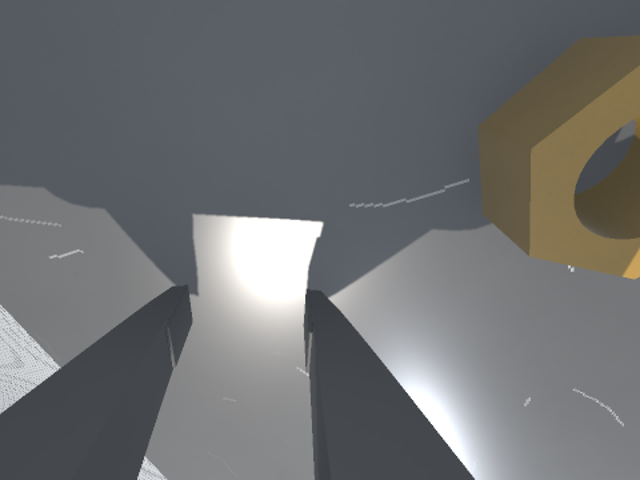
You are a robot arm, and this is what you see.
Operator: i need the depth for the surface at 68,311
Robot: approximately 10.1 centimetres
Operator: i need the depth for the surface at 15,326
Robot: approximately 92.3 centimetres
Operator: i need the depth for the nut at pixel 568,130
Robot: approximately 6.1 centimetres
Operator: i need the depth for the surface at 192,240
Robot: approximately 9.0 centimetres
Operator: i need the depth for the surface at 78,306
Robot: approximately 10.0 centimetres
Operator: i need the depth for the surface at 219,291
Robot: approximately 9.9 centimetres
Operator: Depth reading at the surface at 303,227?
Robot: approximately 9.0 centimetres
